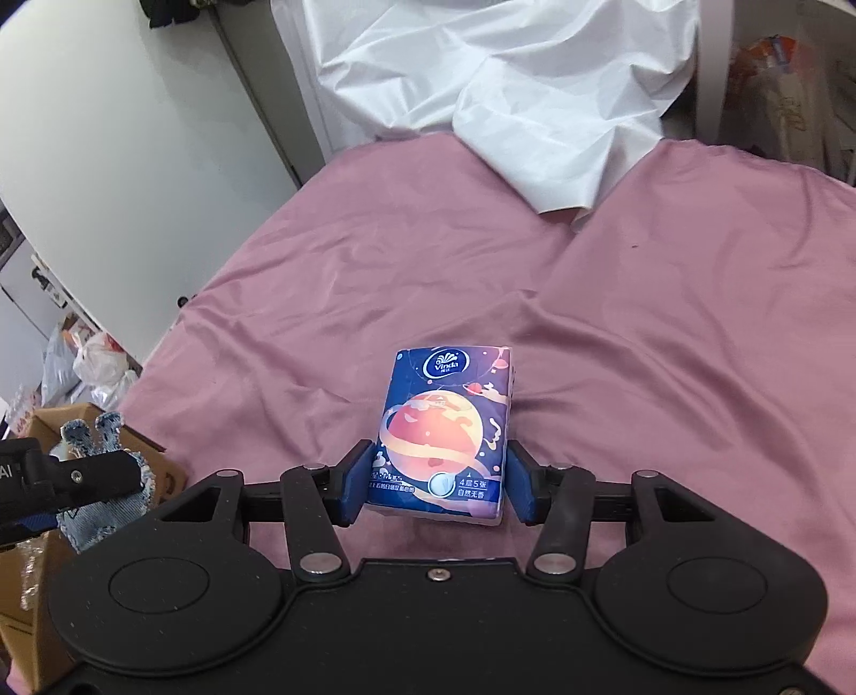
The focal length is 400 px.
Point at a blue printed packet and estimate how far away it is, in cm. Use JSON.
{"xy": [438, 464], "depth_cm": 11.9}
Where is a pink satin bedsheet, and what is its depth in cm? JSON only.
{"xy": [685, 339], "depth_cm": 17.7}
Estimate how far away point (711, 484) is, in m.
0.13
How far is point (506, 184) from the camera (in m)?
0.32
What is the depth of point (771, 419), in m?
0.13
